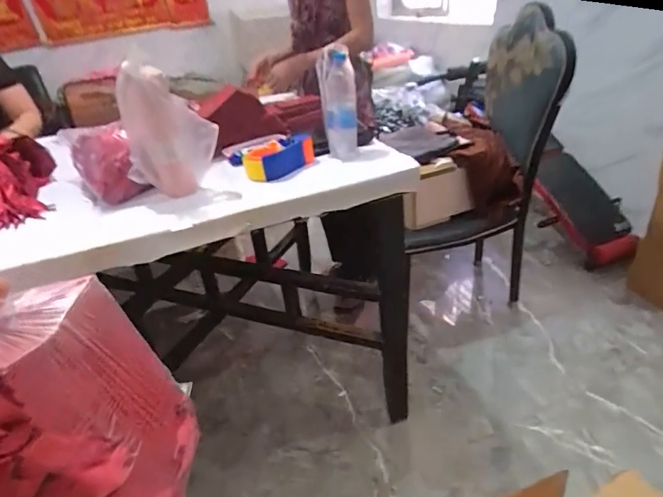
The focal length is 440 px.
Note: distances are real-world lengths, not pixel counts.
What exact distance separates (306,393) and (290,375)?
0.109 meters

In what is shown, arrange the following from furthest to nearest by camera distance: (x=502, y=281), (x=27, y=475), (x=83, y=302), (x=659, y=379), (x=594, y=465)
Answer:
(x=502, y=281)
(x=659, y=379)
(x=594, y=465)
(x=83, y=302)
(x=27, y=475)

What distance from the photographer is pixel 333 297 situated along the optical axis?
6.588ft

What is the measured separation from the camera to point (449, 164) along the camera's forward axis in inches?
60.27

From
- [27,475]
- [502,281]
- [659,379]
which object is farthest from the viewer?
[502,281]

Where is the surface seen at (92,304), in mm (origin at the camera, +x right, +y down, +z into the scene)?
(-228, 53, 416)

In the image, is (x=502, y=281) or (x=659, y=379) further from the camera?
(x=502, y=281)

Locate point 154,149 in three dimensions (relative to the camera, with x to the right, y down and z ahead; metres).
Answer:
(-0.360, -0.201, 0.889)

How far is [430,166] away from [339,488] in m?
1.057

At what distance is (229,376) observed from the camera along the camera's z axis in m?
1.704

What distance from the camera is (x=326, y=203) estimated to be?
87.7cm

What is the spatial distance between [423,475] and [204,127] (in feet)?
3.750

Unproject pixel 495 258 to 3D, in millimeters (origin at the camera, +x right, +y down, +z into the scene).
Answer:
(802, 47, 2142)

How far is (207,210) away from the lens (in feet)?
3.092

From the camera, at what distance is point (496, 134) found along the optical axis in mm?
1544

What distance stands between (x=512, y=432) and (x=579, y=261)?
1.086m

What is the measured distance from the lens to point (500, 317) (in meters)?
1.836

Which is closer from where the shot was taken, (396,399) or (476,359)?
(396,399)

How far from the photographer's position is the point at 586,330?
5.763 ft

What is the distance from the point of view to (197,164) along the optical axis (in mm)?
933

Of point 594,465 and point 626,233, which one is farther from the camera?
point 626,233

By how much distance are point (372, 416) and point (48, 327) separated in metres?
1.289

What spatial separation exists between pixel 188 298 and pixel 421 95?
6.103 ft
